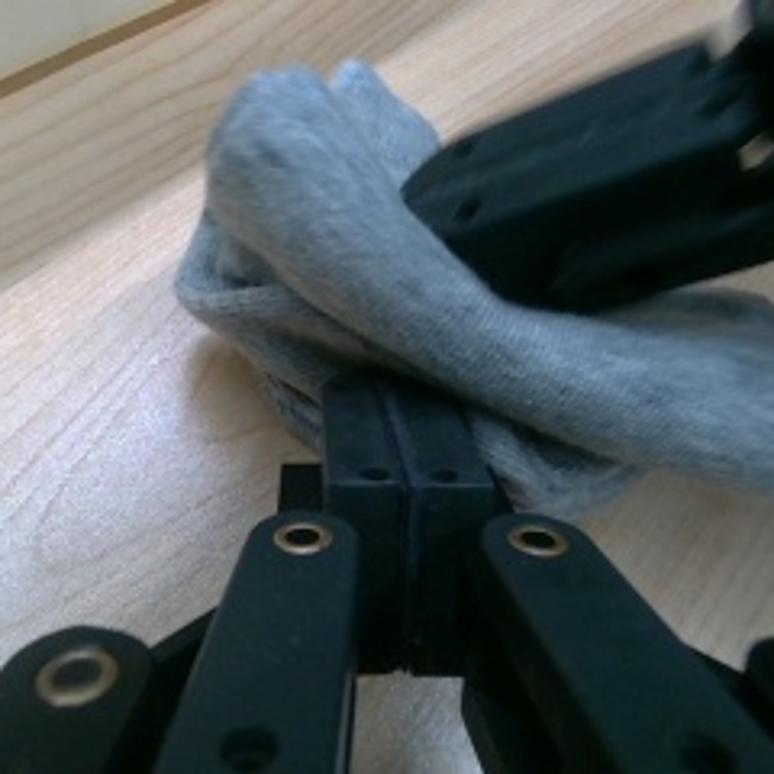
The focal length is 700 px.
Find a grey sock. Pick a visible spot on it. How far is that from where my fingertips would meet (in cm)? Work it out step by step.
Where the fingertips would meet: pixel (369, 434), depth ≈ 11.4 cm
Grey sock: pixel (353, 275), depth ≈ 7.3 cm
Forward = object depth - fingertip depth = 7.3 - 11.4 = -4.1 cm
Right of the fingertips ≈ -0.5 cm
Down from the fingertips ≈ -1.9 cm
Total distance = √(forward² + right² + down²) = √((-4.1)² + (-0.5)² + (-1.9)²) = 4.5 cm
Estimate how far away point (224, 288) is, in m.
0.089
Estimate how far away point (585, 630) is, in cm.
5.0
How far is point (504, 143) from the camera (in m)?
0.086
